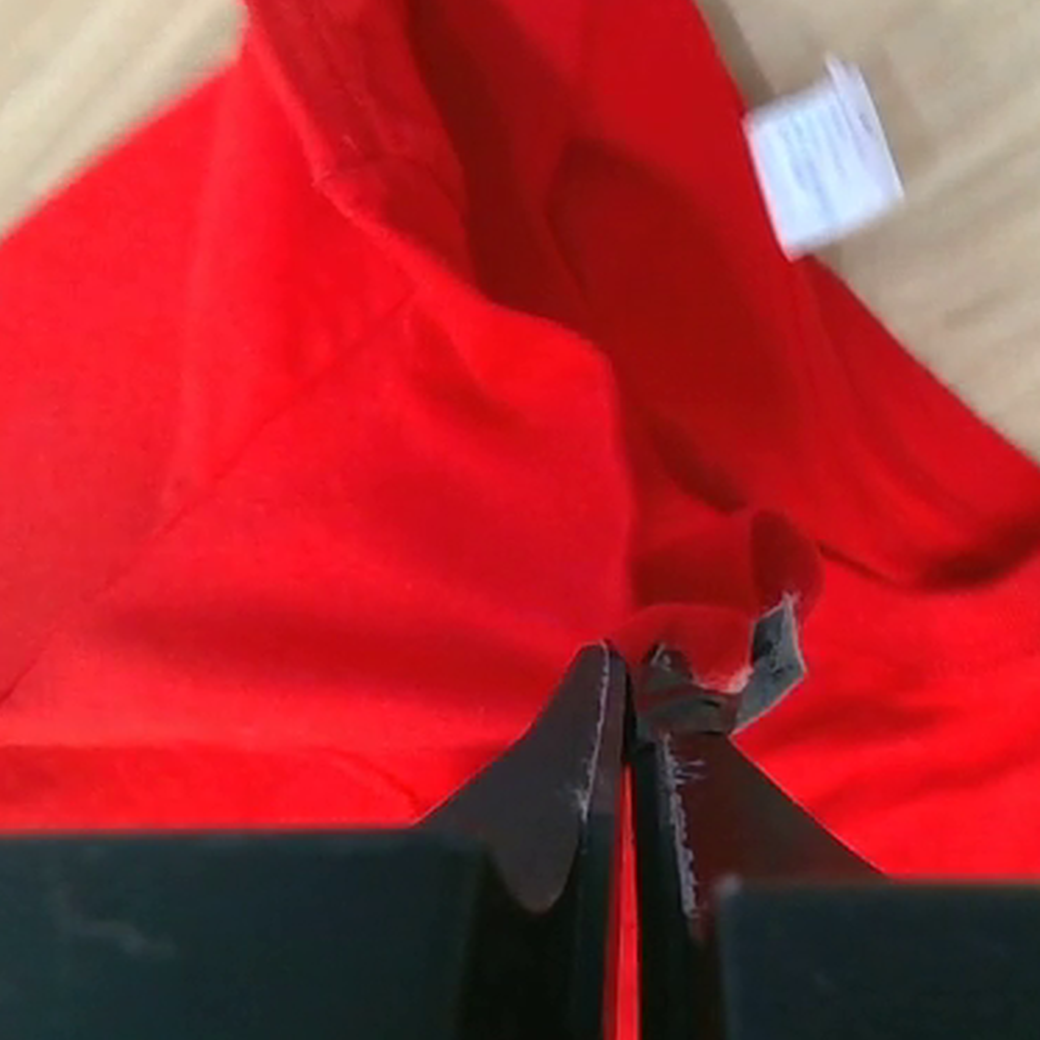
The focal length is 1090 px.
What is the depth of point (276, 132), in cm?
25.1
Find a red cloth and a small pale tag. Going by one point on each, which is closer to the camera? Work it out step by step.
Red cloth: pixel (415, 374), depth ≈ 25.8 cm
Small pale tag: pixel (830, 179), depth ≈ 20.2 cm
Depths: 20.2 < 25.8
Answer: small pale tag
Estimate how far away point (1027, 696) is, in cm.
22.5
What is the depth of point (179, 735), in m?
0.31
